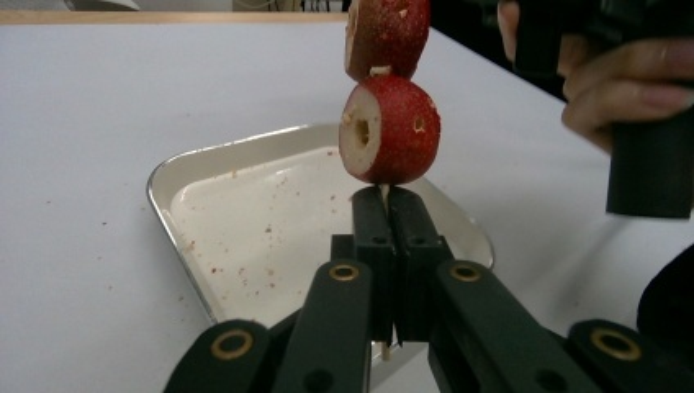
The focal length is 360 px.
What's the 3D distance the surface at 130,231 to the surface at 38,63?
Answer:
About 19.9 cm.
For my depth test, please say which of the surface at 100,161 and the surface at 138,41 is the farther object.
Answer:
The surface at 138,41.
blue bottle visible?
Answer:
No.
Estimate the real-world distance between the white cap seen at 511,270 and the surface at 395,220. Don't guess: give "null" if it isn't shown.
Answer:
null
Now find how far the surface at 272,49 is from the small metal tray seen at 244,230. Don't guess: give "null" if it isn't shown.
Answer:
About 26.1 cm.
